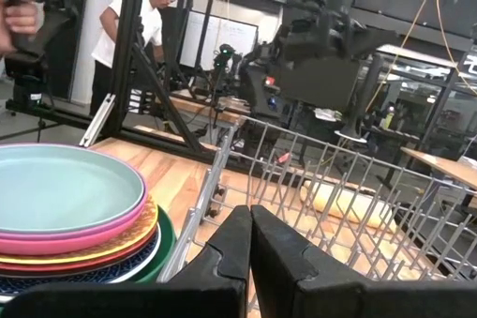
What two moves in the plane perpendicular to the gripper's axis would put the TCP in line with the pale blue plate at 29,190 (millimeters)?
left: 217; down: 79

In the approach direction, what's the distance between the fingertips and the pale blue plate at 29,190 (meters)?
0.187

